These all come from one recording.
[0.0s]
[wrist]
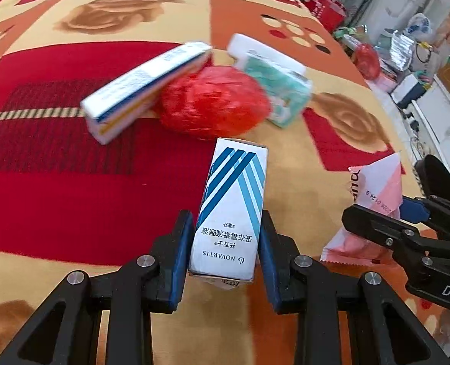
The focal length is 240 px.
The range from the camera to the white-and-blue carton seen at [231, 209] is 10.7 centimetres.
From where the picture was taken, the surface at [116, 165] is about 16.6 centimetres away.
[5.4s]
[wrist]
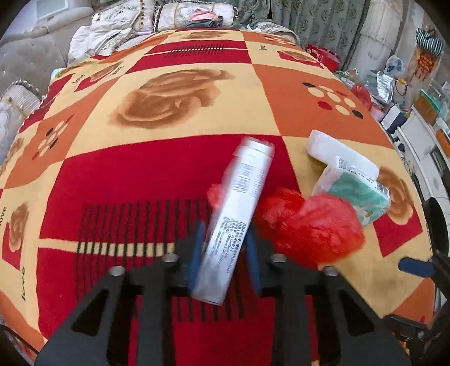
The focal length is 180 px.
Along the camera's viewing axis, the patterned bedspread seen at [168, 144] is 19.4 centimetres out.
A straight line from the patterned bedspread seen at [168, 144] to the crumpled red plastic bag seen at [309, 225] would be 16.6 centimetres long.
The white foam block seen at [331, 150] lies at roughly 14.8 centimetres from the camera.
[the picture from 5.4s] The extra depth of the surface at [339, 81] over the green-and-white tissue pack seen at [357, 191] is 25.4 centimetres.
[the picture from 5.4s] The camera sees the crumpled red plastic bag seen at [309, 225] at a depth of 10.4 centimetres.
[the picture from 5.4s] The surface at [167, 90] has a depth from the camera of 25.7 centimetres.
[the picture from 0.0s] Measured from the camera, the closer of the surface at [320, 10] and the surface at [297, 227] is the surface at [297, 227].
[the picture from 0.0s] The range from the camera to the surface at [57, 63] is 19.7 centimetres.
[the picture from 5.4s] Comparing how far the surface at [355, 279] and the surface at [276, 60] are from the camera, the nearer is the surface at [355, 279].
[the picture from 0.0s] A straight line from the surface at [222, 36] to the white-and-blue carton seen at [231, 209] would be 28.7 centimetres long.
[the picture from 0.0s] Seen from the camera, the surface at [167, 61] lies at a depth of 16.5 centimetres.
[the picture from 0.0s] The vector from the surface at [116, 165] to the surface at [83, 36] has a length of 21.6 centimetres.
